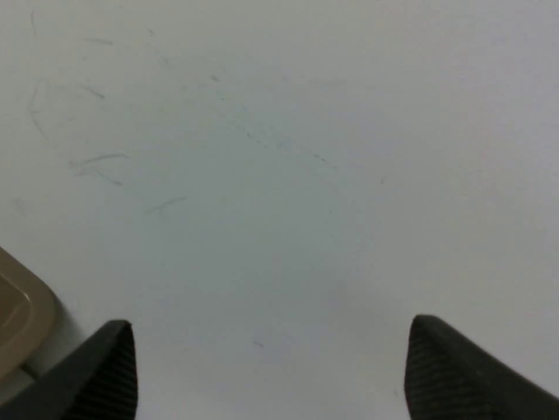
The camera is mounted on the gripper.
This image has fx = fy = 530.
Compute the norm of the vector from the surface at (38,91) to the surface at (50,401). (Unit: mm) Answer in JSON.
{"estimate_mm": 207}

What's the range from the camera to the surface at (457,385), in mm? Answer in JSON.
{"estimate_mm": 95}

what is distance of the surface at (50,401) to the camera
(Unit: mm) Answer in JSON.
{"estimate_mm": 80}

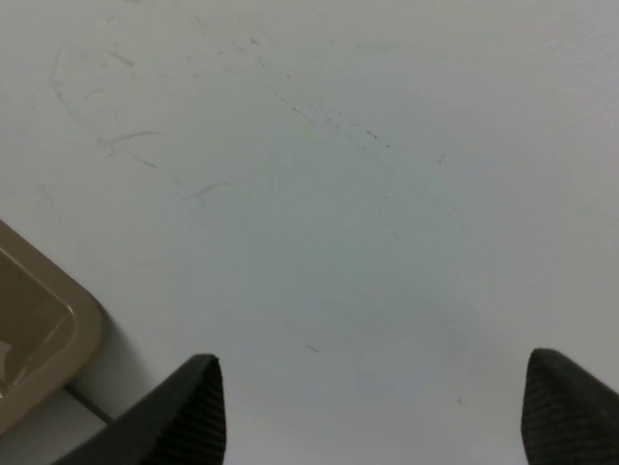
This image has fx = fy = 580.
Compute the norm of the vector from the surface at (463,95) to the surface at (158,53). (Unit: mm) Answer in JSON.
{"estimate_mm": 120}

What's the range from the camera to the surface at (379,294), in mm? Answer in JSON.
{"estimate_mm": 240}

what is distance of the surface at (564,291) to the camera
(Unit: mm) Answer in JSON.
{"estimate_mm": 200}

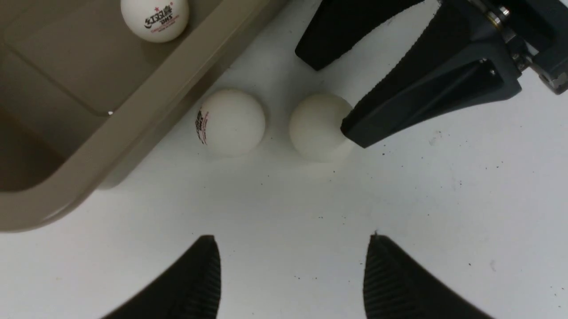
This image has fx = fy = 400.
Compute the norm of the vector from the surface at (503,213) to the surface at (200,104). (Unit: mm) Answer in JSON.
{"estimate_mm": 201}

What's the range from the camera to the surface at (501,260), in mm? Answer in JSON.
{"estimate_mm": 238}

what is distance of the surface at (27,33) to the camera
(Unit: mm) Answer in JSON.
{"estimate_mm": 266}

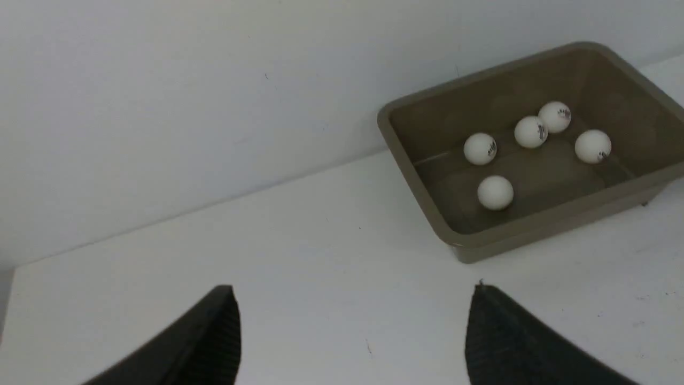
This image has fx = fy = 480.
Compute the norm of the vector from the surface at (476,176) to the surface at (269,159). (Unit: mm) Answer in JSON.
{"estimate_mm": 264}

What's the range from the camera to the surface at (333,158), in mm? Answer in JSON.
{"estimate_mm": 652}

what is distance of the surface at (140,363) to the camera
(Unit: mm) Answer in JSON.
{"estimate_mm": 80}

